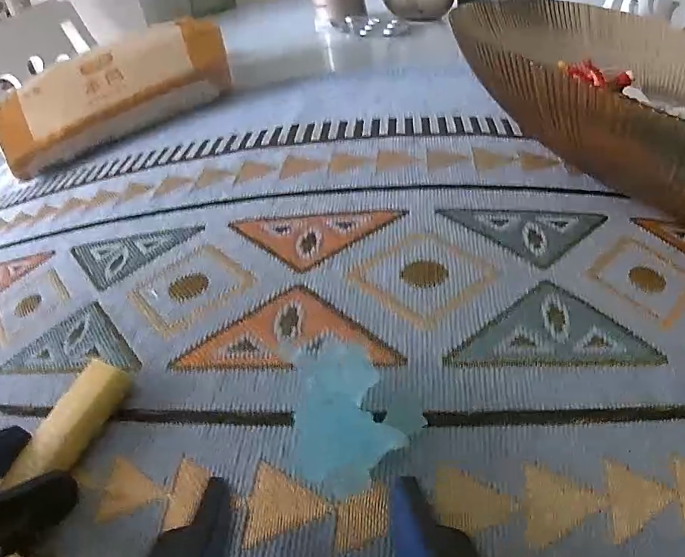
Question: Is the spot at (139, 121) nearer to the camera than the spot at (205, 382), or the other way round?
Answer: spot at (205, 382)

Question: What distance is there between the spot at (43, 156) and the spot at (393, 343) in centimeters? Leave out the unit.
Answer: 32.2

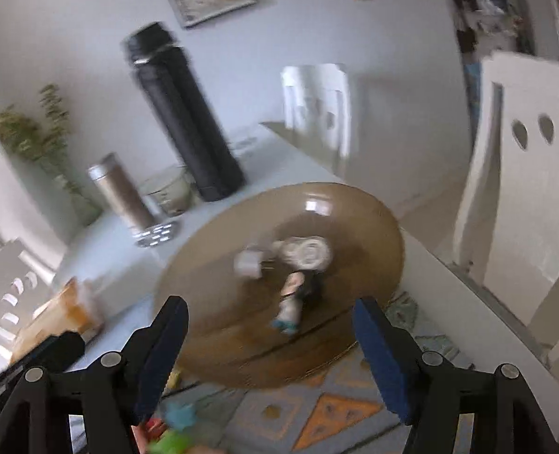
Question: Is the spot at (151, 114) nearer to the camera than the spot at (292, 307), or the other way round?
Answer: spot at (292, 307)

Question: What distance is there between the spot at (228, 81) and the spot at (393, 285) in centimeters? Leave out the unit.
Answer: 91.7

